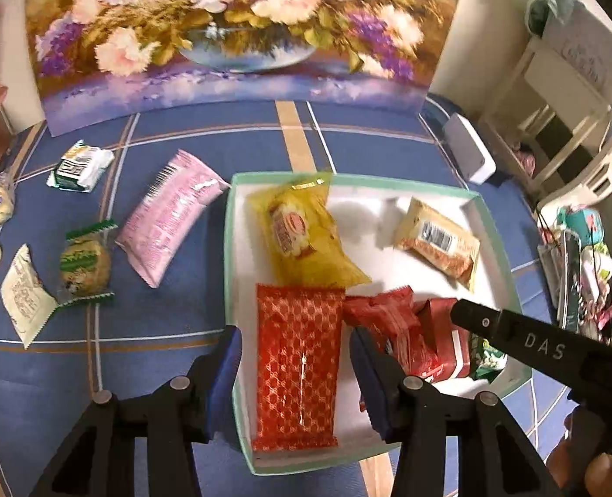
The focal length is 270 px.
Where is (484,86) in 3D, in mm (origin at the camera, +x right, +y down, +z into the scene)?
(415, -380, 430)

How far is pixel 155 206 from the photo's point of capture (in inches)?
7.04

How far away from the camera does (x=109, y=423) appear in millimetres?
47

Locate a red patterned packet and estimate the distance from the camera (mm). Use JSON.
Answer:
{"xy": [297, 365], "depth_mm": 163}

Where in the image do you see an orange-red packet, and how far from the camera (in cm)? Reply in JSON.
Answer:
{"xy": [443, 335], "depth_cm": 18.6}

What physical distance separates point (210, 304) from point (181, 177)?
0.102 metres

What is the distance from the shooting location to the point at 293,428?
150 millimetres

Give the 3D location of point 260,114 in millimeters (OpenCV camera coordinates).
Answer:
(-56, -172, 309)

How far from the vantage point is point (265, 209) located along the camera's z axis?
0.658 ft

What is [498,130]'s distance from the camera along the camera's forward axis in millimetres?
497

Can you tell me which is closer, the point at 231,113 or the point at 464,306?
the point at 464,306

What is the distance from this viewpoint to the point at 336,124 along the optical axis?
0.328 metres

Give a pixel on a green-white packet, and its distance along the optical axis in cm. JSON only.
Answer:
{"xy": [81, 169], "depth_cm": 19.8}

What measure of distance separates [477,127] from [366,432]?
60.6 cm

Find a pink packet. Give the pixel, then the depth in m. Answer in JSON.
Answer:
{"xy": [173, 217], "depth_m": 0.183}

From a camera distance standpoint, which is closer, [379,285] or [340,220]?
[379,285]

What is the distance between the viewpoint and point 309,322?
0.563 ft

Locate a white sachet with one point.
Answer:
[25, 300]

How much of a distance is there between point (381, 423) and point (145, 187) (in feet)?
0.898

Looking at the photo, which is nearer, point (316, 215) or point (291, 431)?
point (291, 431)

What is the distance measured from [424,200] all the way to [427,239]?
0.082 metres

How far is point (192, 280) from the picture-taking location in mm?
202

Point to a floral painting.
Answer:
(243, 30)
